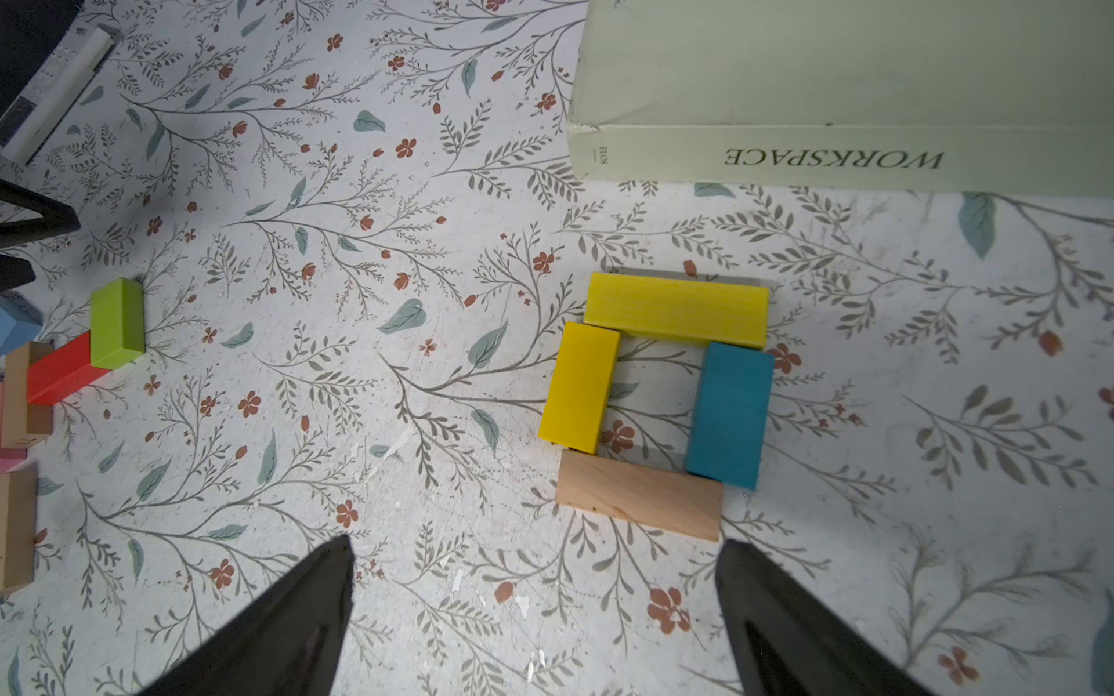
Is the yellow block at (578, 387) skinnier than 3 inches? Write 1 for yes and 0 for no.
1
Which side is the green block at (118, 344) on compared to the yellow block at (578, 387) in the image, right or left?
left
Going from the blue block at (737, 375) to the yellow block at (578, 387), what are the camera-frame left/right, up/down and forward/back distances?
left by 3.0 inches, then down by 0.3 inches, then forward by 0.6 inches
Toward the blue block at (737, 375): does the green block at (118, 344) go closer to the camera or farther from the camera?
closer
